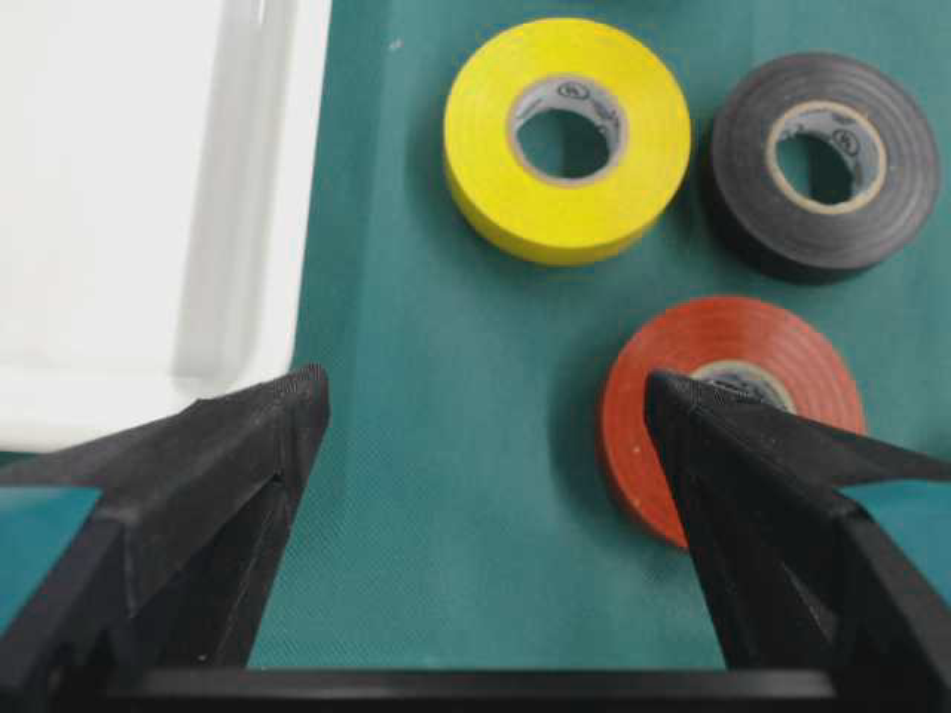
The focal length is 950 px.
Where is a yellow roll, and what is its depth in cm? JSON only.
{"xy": [583, 67], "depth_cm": 29.1}
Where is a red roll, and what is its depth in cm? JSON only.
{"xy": [737, 342], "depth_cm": 27.2}
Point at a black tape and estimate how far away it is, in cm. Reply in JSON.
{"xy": [791, 241], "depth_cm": 28.1}
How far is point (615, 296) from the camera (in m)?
0.292
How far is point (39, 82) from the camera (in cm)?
29.5
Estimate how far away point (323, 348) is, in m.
0.284
